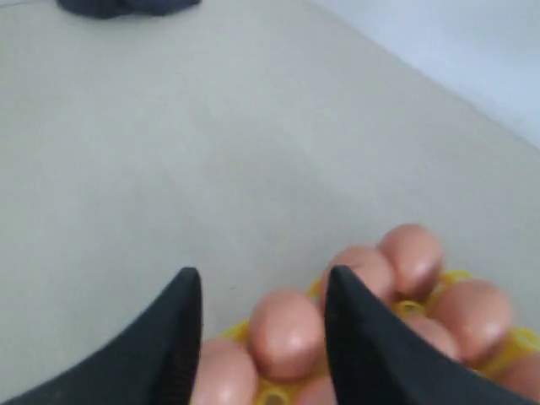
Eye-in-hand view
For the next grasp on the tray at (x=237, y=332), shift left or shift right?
Left.
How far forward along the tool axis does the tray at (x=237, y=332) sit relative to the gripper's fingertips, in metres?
~0.090 m.
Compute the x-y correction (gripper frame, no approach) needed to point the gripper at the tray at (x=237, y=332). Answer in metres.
Left 0.016 m, down 0.088 m.
